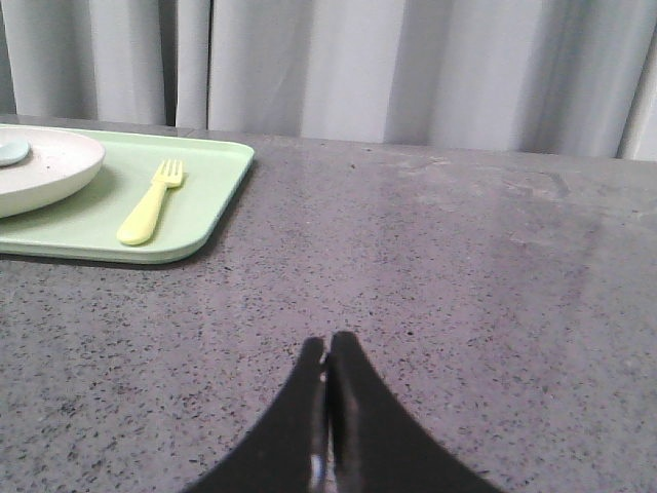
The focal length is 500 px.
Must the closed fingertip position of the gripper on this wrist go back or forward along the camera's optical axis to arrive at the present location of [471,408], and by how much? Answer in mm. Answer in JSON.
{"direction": "forward", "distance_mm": 110}

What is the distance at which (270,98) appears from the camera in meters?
0.638

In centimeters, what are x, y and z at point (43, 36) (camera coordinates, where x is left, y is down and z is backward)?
(34.8, -24.4, -62.9)

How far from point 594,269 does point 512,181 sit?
0.192 m

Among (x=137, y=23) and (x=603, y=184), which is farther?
(x=137, y=23)

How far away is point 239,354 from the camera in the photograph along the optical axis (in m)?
0.249

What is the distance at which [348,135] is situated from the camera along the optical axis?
2.124 feet

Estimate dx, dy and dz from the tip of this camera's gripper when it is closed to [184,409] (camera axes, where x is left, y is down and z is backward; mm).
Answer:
(63, 42, -99)

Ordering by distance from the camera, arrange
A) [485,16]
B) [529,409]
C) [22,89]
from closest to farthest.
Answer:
1. [529,409]
2. [485,16]
3. [22,89]

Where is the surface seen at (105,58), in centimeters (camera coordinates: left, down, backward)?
(27.3, -21.9, -63.2)

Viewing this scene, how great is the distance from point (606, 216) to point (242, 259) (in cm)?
33.0

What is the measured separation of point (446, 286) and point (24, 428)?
9.29 inches

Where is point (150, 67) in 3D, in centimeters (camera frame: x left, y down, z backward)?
(22.1, -21.1, -64.3)

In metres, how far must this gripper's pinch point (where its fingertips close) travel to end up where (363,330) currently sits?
0.160

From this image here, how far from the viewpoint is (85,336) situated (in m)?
0.256

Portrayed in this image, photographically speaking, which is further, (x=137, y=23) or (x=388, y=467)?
(x=137, y=23)

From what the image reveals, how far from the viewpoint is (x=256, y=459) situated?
6.8cm

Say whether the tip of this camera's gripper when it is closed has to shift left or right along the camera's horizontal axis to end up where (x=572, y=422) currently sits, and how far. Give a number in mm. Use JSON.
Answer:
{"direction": "right", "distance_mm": 105}

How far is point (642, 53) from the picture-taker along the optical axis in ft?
1.935

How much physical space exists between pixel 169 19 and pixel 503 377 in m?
0.560

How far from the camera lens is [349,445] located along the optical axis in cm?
7.2

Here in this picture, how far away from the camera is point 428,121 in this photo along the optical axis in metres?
0.640

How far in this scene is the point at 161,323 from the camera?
10.61 inches

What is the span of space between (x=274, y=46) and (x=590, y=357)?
49.1 centimetres

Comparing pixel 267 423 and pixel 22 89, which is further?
pixel 22 89

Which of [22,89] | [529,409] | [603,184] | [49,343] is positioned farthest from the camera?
[22,89]

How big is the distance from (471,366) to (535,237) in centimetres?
18.8
